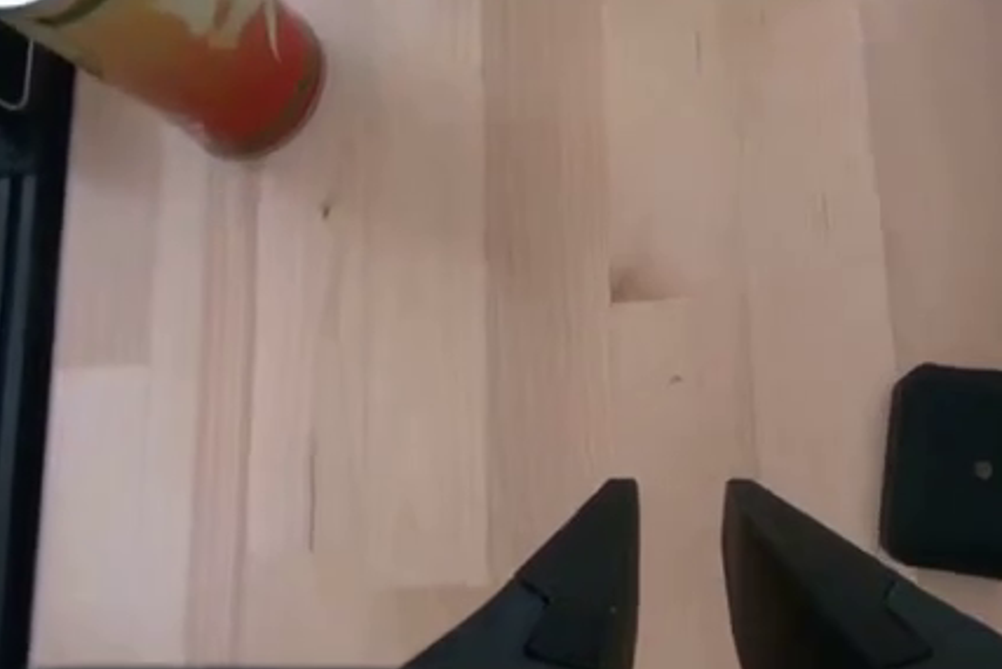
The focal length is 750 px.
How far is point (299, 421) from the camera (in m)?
0.28
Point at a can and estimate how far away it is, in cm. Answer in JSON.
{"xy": [186, 34], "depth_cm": 24.3}
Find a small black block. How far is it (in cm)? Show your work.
Location: (958, 515)
Edges: (952, 569), (973, 370)
Span in pixels = sqrt((973 - 952)**2 + (569 - 370)**2) = 200 px
True span ~ 6.0 cm
Depth = focal length * true span / span in pixels = 750 * 6.0 / 200 = 22.5 cm
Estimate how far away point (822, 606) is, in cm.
6.9
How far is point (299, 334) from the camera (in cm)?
29.0
